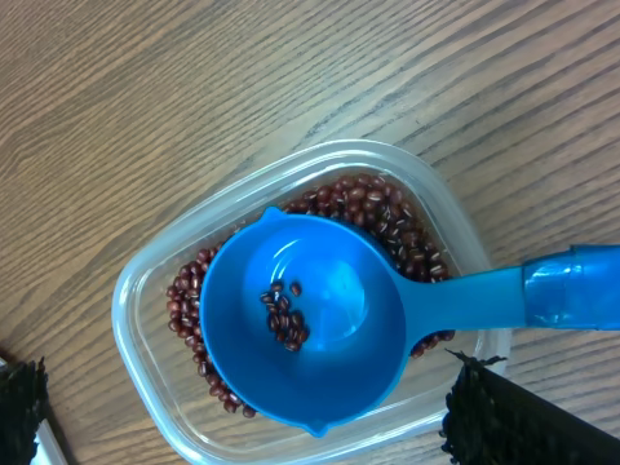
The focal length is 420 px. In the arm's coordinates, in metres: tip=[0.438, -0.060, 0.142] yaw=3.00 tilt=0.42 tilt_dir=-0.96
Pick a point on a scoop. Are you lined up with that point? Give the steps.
Scoop: at (302, 322)
Going straight down, the gripper lands at: (322, 273)
Gap right in the image ≈ -0.009 m
Gap up in the image ≈ -0.027 m
Image right, in the arm's axes = (cos(yaw), sin(yaw)) = (cos(3.00), sin(3.00)) = (-0.990, 0.141)
Image up, in the arm's axes = (-sin(yaw), cos(yaw)) = (-0.141, -0.990)
Move = gap right × image right + gap up × image up = -0.009 × (-0.990, 0.141) + (-0.027) × (-0.141, -0.990) = (0.013, 0.025) m
Goal = tip + move = (0.438, -0.060) + (0.013, 0.025) = (0.451, -0.035) m
Length of the move = √(0.013² + 0.025²) = 0.028 m
Lined up (within 0.02 m)? 0.028 ≥ 0.02, so no
